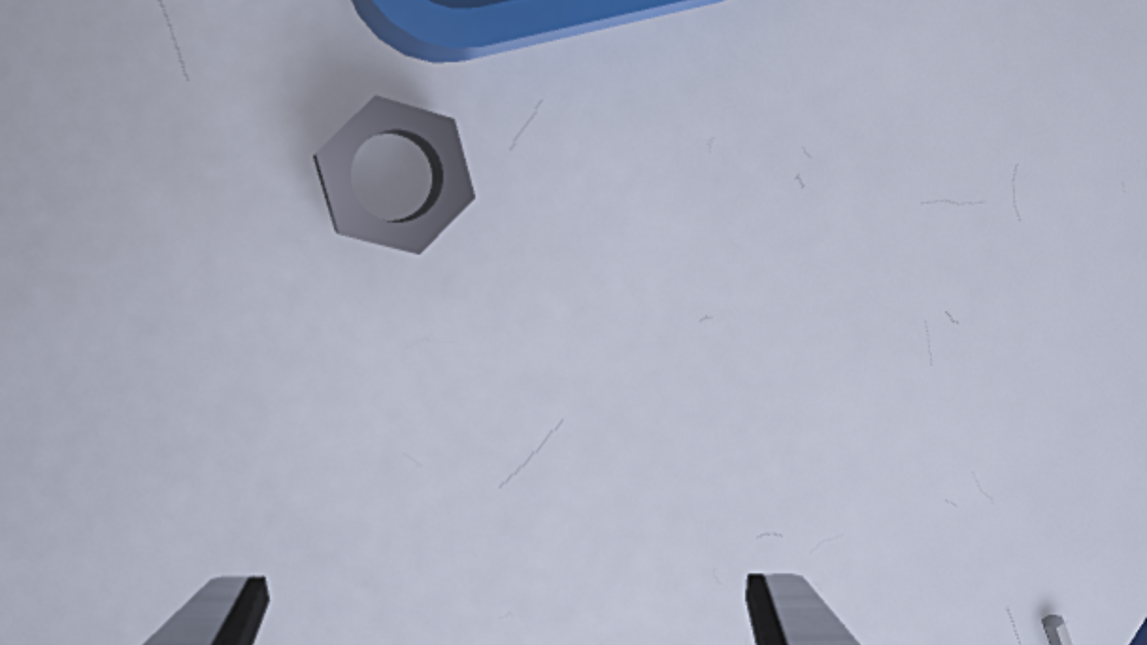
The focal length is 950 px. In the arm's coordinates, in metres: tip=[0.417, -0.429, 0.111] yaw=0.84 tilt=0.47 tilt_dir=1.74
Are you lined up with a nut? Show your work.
Nut: at (440, 161)
Where the gripper would land: (436, 468)
Offset right in the picture: about 0.000 m
Offset up in the picture: about 0.061 m
Picture right, in the arm's axes = (cos(yaw), sin(yaw)) = (cos(0.84), sin(0.84)) = (0.667, 0.745)
Picture up, in the arm's axes = (-sin(yaw), cos(yaw)) = (-0.745, 0.667)
Move = offset right * picture right + offset up * picture up = 0.000 * (0.667, 0.745) + 0.061 * (-0.745, 0.667) = (-0.045, 0.041) m
New position = tip + move = (0.417, -0.429) + (-0.045, 0.041) = (0.372, -0.388) m
Distance to move = sqrt((-0.045)^2 + 0.041^2) = 0.061 m
Lined up (within 0.02 m)? 0.061 >= 0.02, so no
